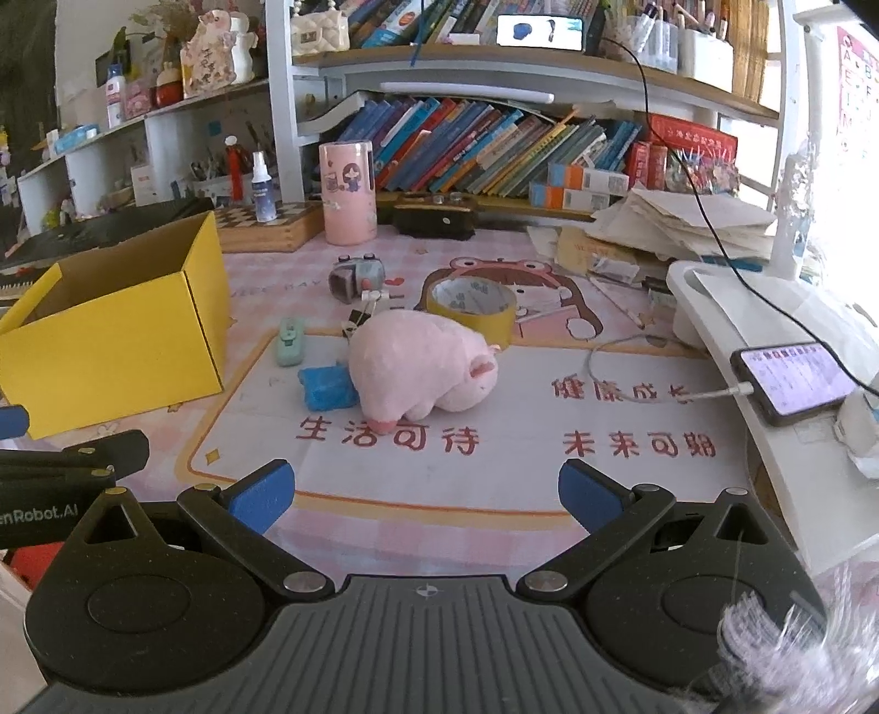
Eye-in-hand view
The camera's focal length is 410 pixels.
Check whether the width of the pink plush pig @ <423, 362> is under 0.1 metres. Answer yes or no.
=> Yes.
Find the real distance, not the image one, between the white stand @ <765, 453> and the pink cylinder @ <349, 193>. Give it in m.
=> About 0.587 metres, straight-line.
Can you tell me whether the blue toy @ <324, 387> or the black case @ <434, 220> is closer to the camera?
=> the blue toy
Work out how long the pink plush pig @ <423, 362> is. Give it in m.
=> Best guess, 0.098 metres.
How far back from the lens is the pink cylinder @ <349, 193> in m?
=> The depth is 0.560 metres.
